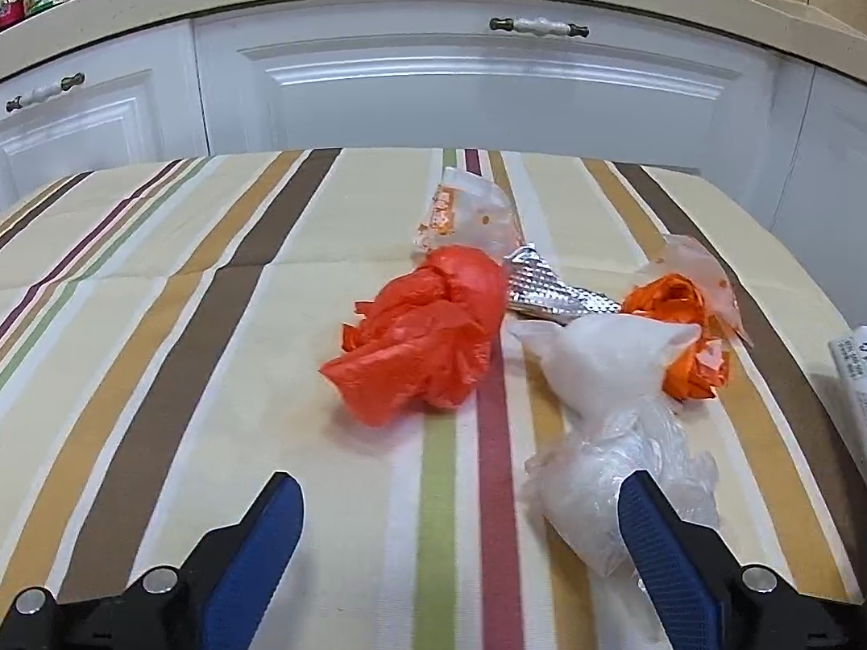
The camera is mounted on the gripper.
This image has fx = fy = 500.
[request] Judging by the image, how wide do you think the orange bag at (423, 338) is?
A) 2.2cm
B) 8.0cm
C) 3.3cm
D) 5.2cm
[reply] D)
